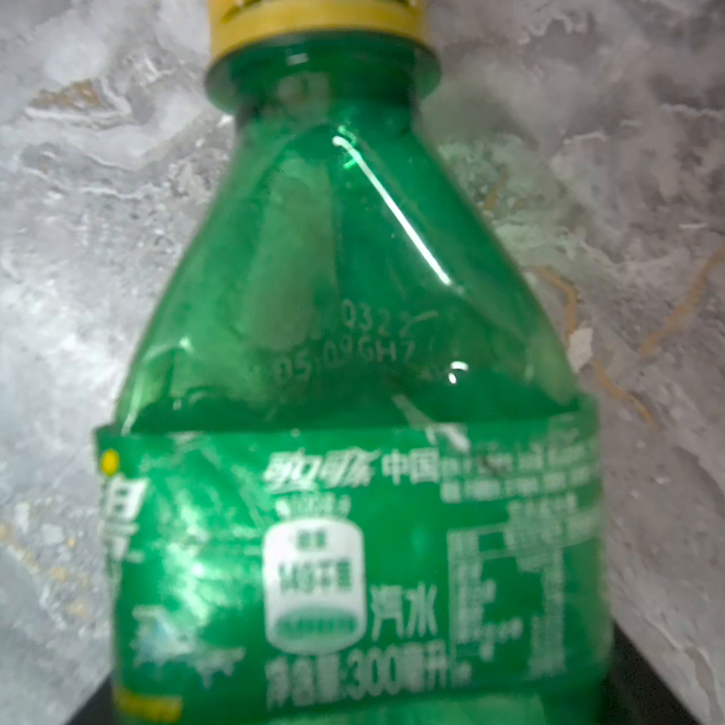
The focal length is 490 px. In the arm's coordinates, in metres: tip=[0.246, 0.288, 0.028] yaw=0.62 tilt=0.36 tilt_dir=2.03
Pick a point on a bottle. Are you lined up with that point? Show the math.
Bottle: at (279, 641)
Going straight down, the gripper lands at: (369, 531)
Offset right in the picture ≈ -0.012 m
Offset up in the picture ≈ 0.021 m, ignoring height (the point only appears below the landing spot because of the viewpoint)
Picture right, in the arm's axes = (cos(yaw), sin(yaw)) = (cos(0.62), sin(0.62)) = (0.814, 0.581)
Picture up, in the arm's axes = (-sin(yaw), cos(yaw)) = (-0.581, 0.814)
Move = offset right × picture right + offset up × picture up = -0.012 × (0.814, 0.581) + 0.021 × (-0.581, 0.814) = (-0.022, 0.010) m
Target = tip + move = (0.246, 0.288) + (-0.022, 0.010) = (0.224, 0.298) m
Length of the move = √((-0.022)² + 0.010²) = 0.024 m
Lined up (within 0.02 m)? 0.024 ≥ 0.02, so no
